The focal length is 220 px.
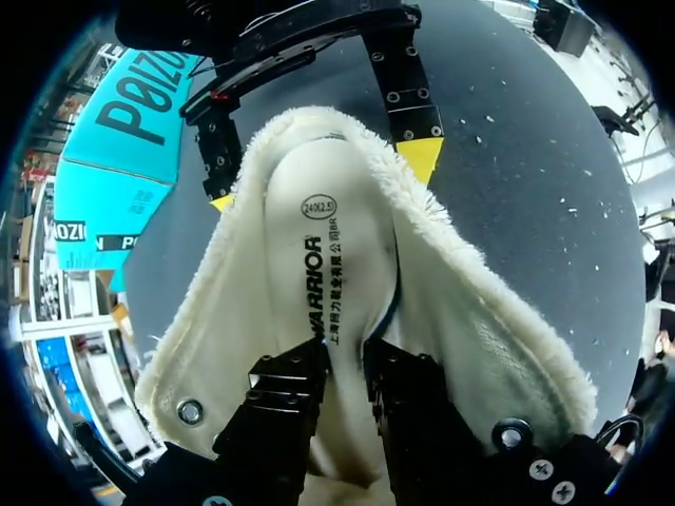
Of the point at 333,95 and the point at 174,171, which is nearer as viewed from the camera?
the point at 333,95

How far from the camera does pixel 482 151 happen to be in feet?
0.319

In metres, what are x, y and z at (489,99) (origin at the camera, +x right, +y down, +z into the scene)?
(0.094, -0.103, 0.092)

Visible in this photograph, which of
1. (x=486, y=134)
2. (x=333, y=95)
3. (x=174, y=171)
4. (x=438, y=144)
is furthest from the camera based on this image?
(x=174, y=171)

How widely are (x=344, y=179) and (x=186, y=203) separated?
0.178 meters

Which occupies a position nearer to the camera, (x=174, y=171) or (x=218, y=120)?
(x=218, y=120)

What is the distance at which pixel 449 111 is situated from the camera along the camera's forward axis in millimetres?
102

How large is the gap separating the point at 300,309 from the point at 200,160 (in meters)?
0.183

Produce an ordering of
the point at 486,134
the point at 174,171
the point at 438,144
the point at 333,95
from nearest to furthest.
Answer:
the point at 438,144
the point at 486,134
the point at 333,95
the point at 174,171

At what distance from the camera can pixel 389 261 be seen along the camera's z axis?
0.095 metres

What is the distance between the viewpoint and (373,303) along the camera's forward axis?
9.8 centimetres

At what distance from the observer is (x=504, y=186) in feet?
0.308

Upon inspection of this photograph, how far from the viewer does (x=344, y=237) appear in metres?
0.098

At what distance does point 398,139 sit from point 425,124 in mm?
13

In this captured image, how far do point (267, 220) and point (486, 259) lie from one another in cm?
11.3

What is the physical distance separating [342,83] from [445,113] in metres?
0.077

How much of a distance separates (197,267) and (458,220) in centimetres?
20.0

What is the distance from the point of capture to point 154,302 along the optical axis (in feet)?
0.663

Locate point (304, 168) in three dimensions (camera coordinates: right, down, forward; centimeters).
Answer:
(-1.8, -4.2, 9.7)

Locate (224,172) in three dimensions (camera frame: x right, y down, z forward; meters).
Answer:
(-0.060, -0.043, 0.094)

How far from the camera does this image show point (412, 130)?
0.238ft

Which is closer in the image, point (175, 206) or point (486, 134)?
point (486, 134)

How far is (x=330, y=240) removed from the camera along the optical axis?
0.327 feet
